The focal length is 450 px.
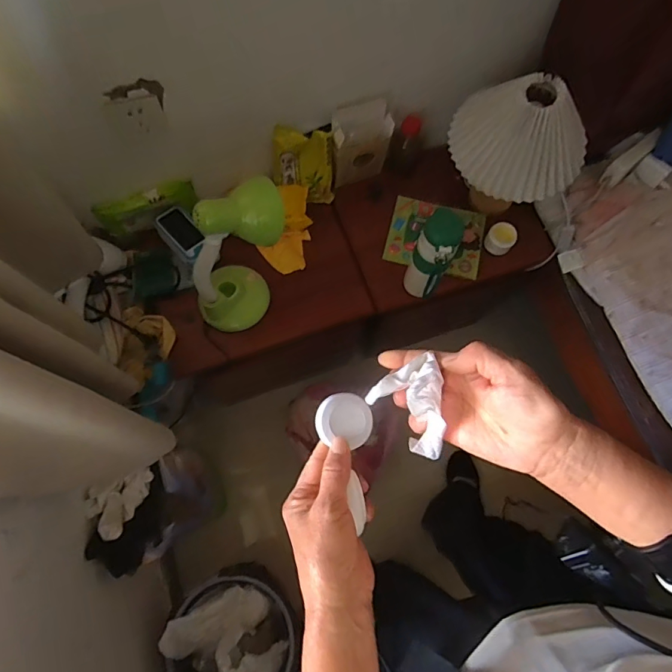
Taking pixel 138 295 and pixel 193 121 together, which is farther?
pixel 138 295

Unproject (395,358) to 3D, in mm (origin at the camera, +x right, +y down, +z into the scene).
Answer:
(52, 19, 389)

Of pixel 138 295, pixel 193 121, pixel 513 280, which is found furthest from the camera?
pixel 513 280

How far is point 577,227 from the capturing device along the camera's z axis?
3.264ft

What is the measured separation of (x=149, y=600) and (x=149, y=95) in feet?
3.496

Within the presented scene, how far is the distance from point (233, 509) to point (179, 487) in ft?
1.388

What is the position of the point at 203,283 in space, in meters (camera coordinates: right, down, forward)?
(-0.236, -0.093, 0.801)

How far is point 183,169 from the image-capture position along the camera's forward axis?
0.914m

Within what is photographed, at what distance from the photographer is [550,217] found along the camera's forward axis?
1.044m

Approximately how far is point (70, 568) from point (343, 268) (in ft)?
2.546

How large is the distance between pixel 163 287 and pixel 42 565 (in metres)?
0.546

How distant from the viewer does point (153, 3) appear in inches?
28.80

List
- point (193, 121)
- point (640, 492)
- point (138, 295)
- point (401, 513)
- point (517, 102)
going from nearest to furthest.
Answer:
1. point (640, 492)
2. point (517, 102)
3. point (193, 121)
4. point (138, 295)
5. point (401, 513)

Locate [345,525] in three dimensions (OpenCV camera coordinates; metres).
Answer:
(0.007, 0.138, 0.328)

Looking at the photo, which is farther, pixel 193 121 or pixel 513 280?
pixel 513 280

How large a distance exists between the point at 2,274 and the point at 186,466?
656 mm

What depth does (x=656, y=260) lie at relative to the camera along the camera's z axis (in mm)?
1003

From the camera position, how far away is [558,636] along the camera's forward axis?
0.371 meters

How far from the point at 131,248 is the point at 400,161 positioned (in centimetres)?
64.1

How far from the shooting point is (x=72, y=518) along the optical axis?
0.840m

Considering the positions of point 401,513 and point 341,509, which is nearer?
point 341,509

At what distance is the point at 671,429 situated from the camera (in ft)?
3.002

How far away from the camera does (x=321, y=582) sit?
308 mm
